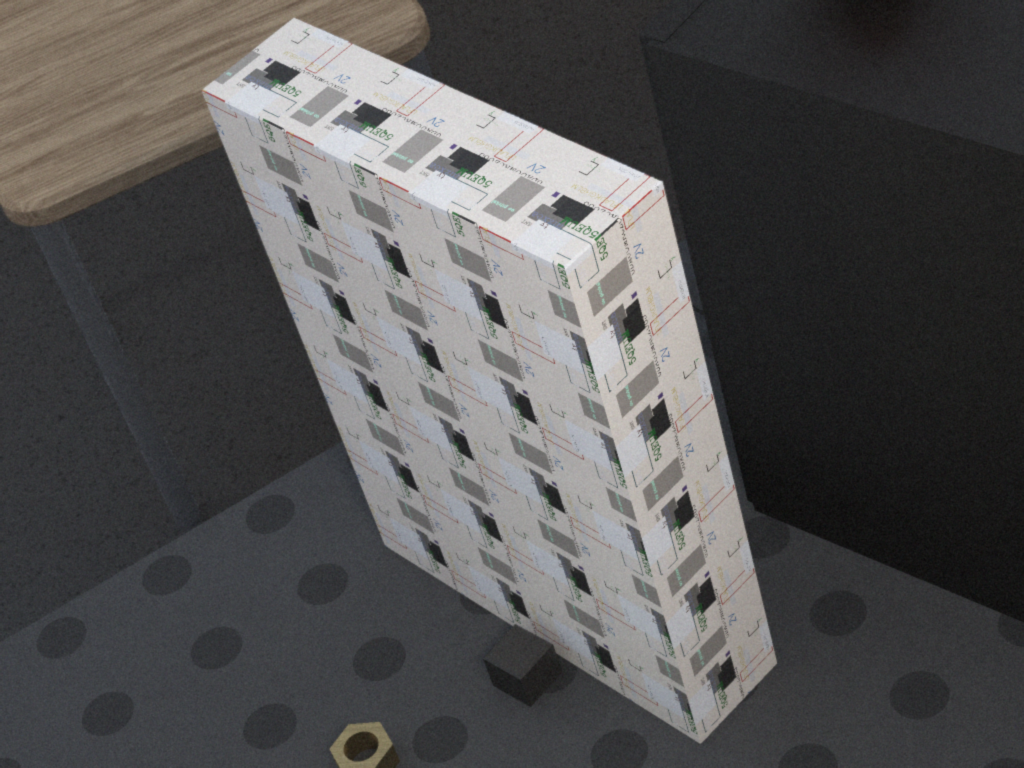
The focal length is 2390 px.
- spatial distance the box at x=506, y=364 to the nut at x=361, y=742: 0.236 meters
- the block at x=522, y=665 depth (from camera): 1.073 meters
- pixel x=338, y=292 camera distance: 1.008 meters
- the nut at x=361, y=742 depth: 1.085 meters
- direct distance pixel x=578, y=299–pixel x=801, y=495: 0.276 meters
